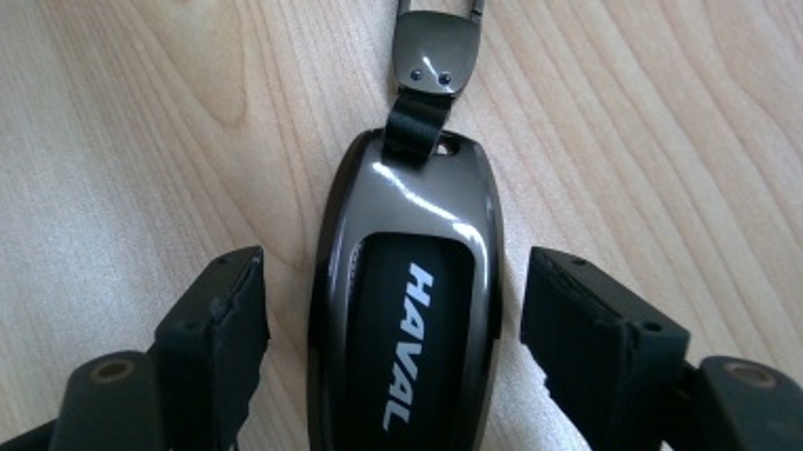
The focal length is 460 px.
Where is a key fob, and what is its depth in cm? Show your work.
Location: (407, 281)
Opposite edges: (310, 317), (500, 317)
Size in the image = 500 - 310 = 190 px
True size: about 3.5 cm
Distance = focal length * true size / size in the image = 460 * 3.5 / 190 = 8.5 cm
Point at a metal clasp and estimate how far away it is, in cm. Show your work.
Location: (435, 36)
Opposite edges: (396, 40), (477, 50)
Size in the image = sqrt((477 - 396)^2 + (50 - 40)^2) = 82 px
True size: about 1.9 cm
Distance = focal length * true size / size in the image = 460 * 1.9 / 82 = 10.7 cm
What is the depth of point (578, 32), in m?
0.118
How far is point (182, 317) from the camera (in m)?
0.070
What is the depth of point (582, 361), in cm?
7.3
